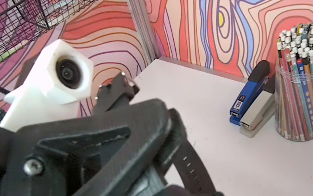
Of the spot at pixel <156, 131> and the spot at pixel <230, 64>, the one with the larger depth is the spot at pixel <230, 64>.
Measured from the camera, the farther of the spot at pixel <189, 15> and the spot at pixel <15, 21> is the spot at pixel <189, 15>.
The straight-line distance between the spot at pixel <15, 21> and the spot at pixel <156, 131> is 58.9 centimetres.
distance from the spot at pixel <189, 15> to the spot at pixel <226, 26> is roughly 11.2 centimetres
A string stretched from the spot at pixel <77, 63> to the spot at pixel <232, 130> would measure 43.9 centimetres.
